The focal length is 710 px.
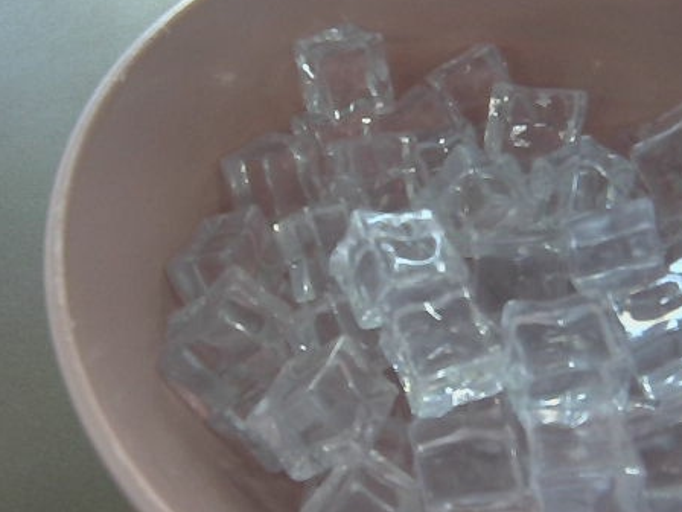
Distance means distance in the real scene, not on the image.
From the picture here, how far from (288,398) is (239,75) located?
10.0cm

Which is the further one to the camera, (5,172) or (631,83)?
(5,172)

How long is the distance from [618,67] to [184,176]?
0.457 ft

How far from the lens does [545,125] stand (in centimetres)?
21.7

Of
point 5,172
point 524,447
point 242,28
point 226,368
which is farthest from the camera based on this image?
point 5,172

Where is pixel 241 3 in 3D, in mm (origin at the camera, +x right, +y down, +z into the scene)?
(-28, -72, 209)

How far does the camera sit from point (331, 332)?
0.645ft

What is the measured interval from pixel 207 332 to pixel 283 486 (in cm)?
4.5

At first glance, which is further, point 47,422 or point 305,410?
point 47,422

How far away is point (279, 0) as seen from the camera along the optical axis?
8.44 inches

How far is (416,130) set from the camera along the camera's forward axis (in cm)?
22.5

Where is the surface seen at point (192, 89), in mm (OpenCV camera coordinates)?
(-42, -47, 207)

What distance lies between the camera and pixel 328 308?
201 millimetres

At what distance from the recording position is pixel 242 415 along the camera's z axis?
181mm

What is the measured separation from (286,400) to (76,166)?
7.5cm

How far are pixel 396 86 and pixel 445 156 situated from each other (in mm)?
33

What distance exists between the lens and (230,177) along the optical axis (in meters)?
0.214

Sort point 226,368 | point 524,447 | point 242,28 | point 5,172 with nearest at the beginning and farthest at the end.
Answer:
point 524,447, point 226,368, point 242,28, point 5,172

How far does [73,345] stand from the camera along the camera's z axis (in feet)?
0.500

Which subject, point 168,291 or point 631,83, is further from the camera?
point 631,83

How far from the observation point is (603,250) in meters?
0.191

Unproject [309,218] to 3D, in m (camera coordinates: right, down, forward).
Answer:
(-0.009, -0.011, 0.209)

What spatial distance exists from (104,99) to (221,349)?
0.070 m
